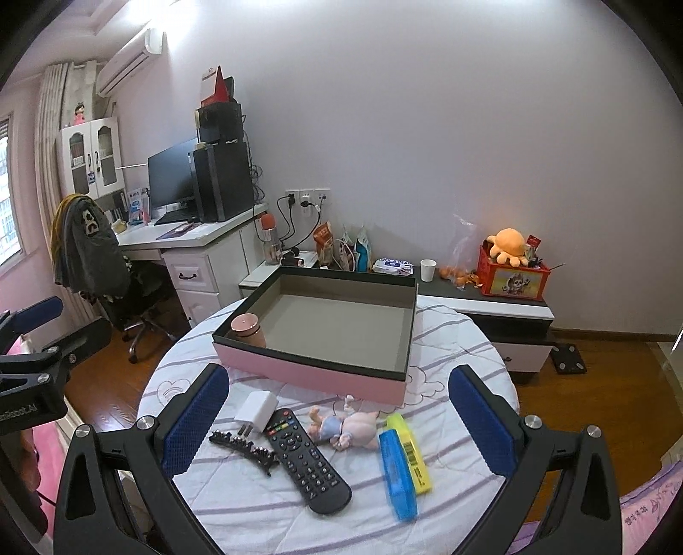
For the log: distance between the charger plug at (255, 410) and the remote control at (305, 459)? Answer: 8.2 cm
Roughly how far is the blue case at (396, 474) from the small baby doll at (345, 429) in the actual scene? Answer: 7.4 cm
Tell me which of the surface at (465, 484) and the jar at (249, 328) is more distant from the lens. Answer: the jar at (249, 328)
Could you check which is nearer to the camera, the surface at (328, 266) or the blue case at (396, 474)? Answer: the blue case at (396, 474)
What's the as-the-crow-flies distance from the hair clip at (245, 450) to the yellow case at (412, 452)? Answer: 18.4 cm
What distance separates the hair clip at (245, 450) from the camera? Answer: 24.9 cm
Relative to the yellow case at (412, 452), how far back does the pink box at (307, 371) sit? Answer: 8.9 cm
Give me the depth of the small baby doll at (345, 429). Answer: 25.4 cm
